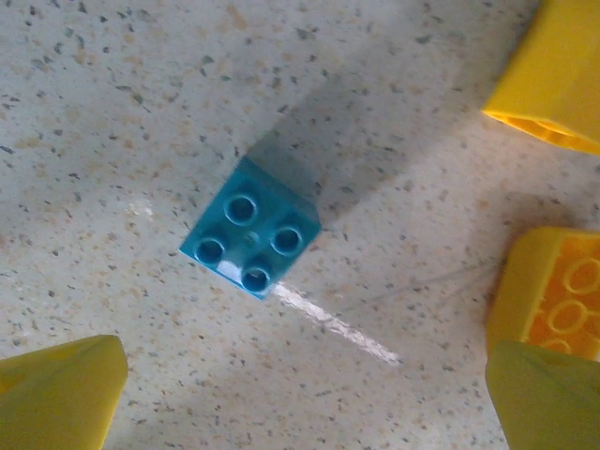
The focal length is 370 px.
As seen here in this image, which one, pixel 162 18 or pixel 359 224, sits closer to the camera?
pixel 162 18

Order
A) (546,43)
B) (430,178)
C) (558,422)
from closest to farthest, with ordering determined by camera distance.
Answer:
1. (558,422)
2. (546,43)
3. (430,178)

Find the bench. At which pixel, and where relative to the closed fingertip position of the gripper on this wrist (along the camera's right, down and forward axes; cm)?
(113, 112), offset (-5.9, -6.9, 2.0)

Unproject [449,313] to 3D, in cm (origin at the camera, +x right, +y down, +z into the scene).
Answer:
(6.0, 3.6, 14.7)

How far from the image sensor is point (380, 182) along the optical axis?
126 millimetres

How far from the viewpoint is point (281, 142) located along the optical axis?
11.9 centimetres

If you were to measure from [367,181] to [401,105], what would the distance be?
0.027 metres

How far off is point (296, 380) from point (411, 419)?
0.059m

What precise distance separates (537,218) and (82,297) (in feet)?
0.564

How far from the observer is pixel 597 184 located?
130 millimetres

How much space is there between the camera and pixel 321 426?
0.166 m

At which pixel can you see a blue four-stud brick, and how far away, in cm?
(251, 240), 10.9 cm

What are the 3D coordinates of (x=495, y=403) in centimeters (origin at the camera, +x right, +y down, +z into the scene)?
(4.9, 4.4, 9.0)

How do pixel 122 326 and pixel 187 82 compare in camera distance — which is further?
pixel 122 326

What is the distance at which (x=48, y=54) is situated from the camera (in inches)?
4.19

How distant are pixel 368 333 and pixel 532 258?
0.215 ft

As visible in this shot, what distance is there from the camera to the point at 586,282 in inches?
4.77

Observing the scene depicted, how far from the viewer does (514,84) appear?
106 mm

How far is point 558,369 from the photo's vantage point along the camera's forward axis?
0.238 feet
